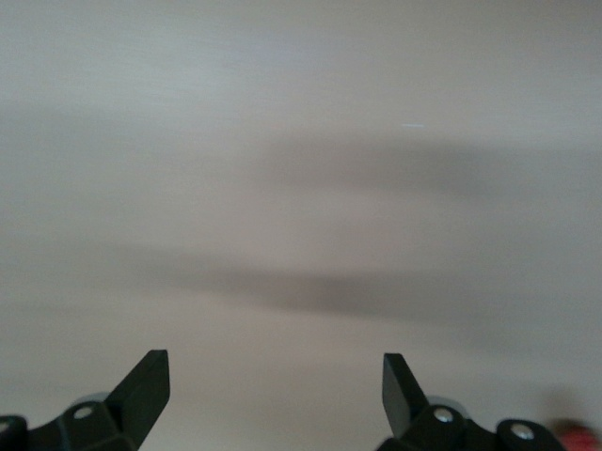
What's the distance from my viewpoint to the point at (x=566, y=77), in inches?

8.2 in

What's the distance from my viewpoint to the point at (x=451, y=280), in inches?

9.8 in

What's the distance from my viewpoint to the point at (x=483, y=17), in inches?

8.0 in

What's the distance from my viewpoint to the point at (x=404, y=364), in inches?

5.3 in

What's the distance from my viewpoint to the point at (x=162, y=269), in inches?

10.1 in

What's the distance from my viewpoint to the point at (x=210, y=295), in inches?

10.3 in

